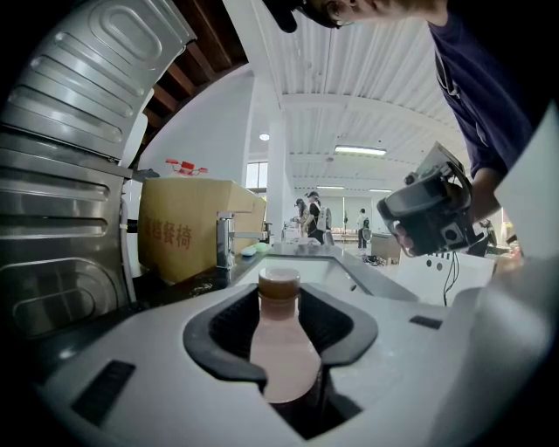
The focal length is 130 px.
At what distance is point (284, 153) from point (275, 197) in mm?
721

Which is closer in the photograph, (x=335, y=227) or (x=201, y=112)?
(x=201, y=112)

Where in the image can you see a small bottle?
(282, 349)

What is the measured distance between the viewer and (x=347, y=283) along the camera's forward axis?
1.039 ft

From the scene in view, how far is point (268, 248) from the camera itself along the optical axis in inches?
26.72

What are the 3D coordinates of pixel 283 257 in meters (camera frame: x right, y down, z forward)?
(0.017, 0.156, 0.578)

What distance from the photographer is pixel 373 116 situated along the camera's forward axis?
1652mm

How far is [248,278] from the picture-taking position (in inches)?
12.98

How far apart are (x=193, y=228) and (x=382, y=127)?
3.338m

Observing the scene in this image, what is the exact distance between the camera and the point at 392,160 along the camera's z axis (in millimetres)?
2978

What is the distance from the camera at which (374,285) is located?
25.6 cm

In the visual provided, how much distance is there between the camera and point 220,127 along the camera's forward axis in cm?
103.6

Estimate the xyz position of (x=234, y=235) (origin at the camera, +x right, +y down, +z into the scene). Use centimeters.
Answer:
(-13.0, 3.8, 36.8)

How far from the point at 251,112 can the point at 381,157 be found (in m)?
3.816

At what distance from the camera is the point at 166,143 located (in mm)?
1148

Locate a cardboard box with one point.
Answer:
(183, 230)

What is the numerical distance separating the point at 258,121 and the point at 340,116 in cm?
151.0

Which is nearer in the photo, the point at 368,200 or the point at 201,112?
the point at 201,112

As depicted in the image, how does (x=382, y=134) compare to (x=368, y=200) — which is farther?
(x=368, y=200)

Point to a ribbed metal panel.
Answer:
[62,174]
